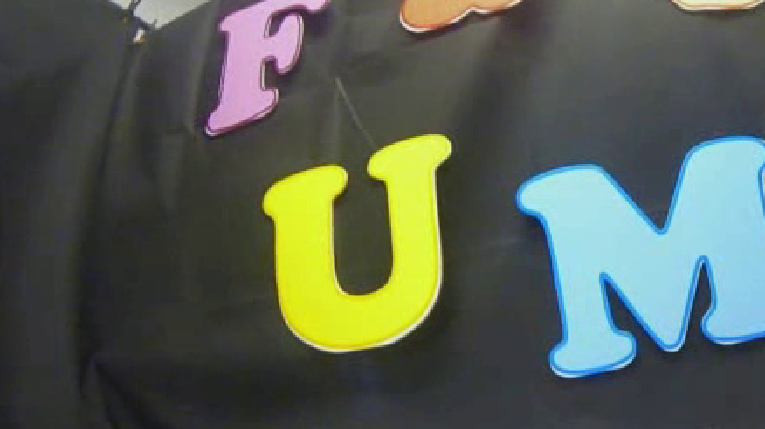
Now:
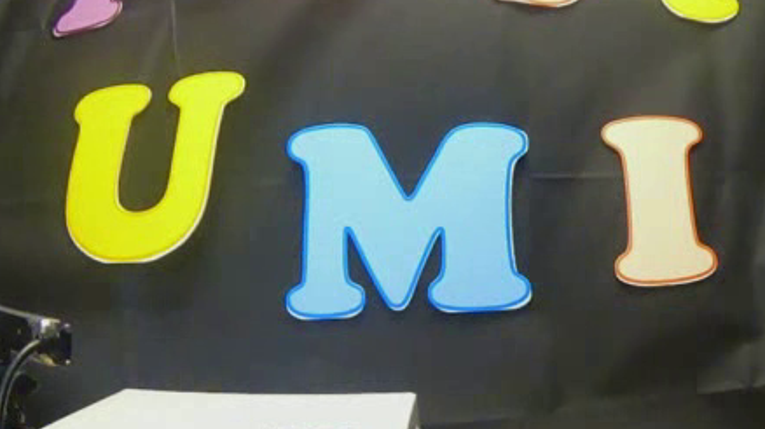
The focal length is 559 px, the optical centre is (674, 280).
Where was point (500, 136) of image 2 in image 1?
[741, 149]
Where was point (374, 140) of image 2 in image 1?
[609, 177]
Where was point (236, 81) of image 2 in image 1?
[440, 143]
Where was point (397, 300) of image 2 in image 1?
[671, 341]
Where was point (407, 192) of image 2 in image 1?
[658, 225]
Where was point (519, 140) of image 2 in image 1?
[762, 149]
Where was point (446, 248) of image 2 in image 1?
[713, 276]
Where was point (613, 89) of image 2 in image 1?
out of view
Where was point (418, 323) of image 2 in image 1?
[697, 361]
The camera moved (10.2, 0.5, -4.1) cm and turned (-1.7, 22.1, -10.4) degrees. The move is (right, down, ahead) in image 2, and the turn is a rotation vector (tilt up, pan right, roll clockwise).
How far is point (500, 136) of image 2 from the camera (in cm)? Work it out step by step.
In image 1: (741, 149)
Lens distortion: too large to triangulate
Depth ≈ 76.6 cm
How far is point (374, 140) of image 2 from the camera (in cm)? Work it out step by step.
In image 1: (609, 177)
Lens distortion: too large to triangulate
Depth ≈ 68.6 cm
